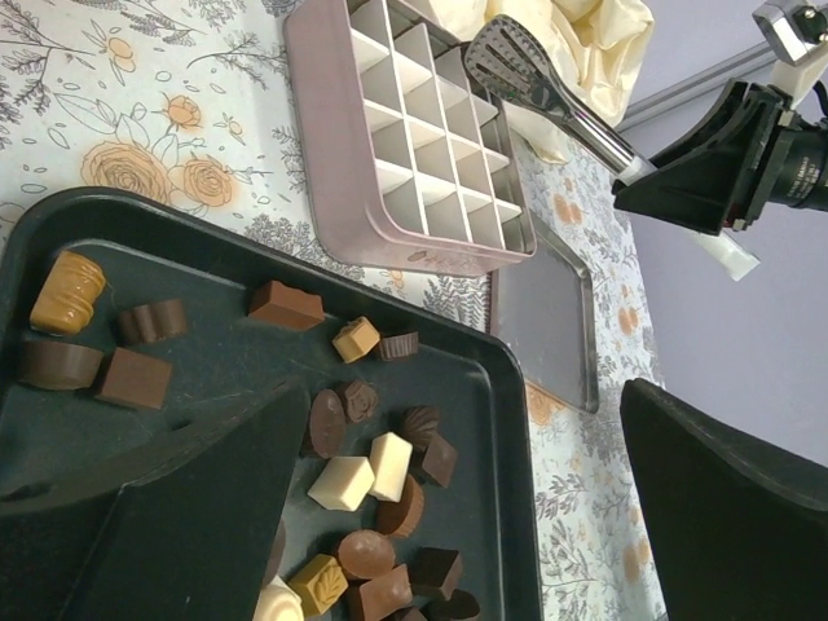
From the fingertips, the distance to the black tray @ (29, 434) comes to 18 cm.
